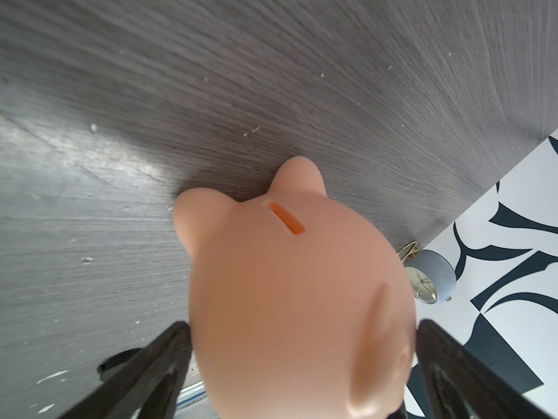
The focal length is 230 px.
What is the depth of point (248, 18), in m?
0.082
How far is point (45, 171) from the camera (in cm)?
8.2
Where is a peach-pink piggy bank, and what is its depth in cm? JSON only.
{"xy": [302, 309], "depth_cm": 7.6}
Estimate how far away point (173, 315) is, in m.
0.191
